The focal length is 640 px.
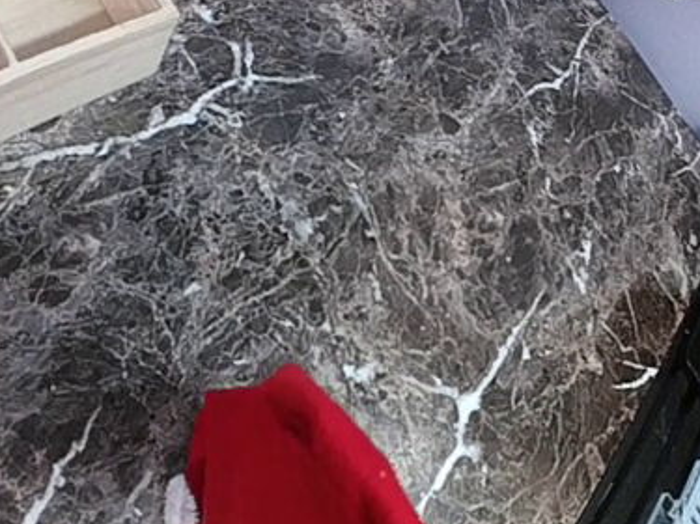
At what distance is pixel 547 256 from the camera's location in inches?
16.33

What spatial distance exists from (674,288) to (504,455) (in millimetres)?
236

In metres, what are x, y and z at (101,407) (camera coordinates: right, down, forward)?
(-0.108, 0.062, 0.260)

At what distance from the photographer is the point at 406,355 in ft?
1.11

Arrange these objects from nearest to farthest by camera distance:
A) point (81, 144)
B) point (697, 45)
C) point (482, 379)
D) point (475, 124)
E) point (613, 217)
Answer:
point (81, 144) < point (482, 379) < point (475, 124) < point (613, 217) < point (697, 45)

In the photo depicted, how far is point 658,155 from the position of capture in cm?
52.5

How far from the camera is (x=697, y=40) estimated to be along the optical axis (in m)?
0.58

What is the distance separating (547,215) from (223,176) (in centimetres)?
22.7

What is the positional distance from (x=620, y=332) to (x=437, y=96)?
212mm

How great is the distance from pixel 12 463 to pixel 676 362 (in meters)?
0.45

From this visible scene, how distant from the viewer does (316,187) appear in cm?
34.4

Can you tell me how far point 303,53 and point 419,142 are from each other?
0.09 meters

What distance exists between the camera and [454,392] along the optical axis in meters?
0.35

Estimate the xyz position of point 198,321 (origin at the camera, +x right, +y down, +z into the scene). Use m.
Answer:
(-0.070, 0.028, 0.293)

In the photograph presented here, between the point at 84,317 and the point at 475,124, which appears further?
the point at 475,124

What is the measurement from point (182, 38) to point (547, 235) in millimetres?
266

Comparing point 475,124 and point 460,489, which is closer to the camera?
point 460,489

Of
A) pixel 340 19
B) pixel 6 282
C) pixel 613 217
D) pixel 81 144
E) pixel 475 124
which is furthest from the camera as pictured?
pixel 613 217

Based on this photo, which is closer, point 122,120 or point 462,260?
point 122,120

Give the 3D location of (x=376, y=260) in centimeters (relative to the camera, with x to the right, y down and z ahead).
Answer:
(1.4, -0.1, 34.8)

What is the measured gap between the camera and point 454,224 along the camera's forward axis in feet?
1.25

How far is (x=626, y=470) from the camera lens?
15.54 inches

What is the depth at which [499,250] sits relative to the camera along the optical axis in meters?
0.40
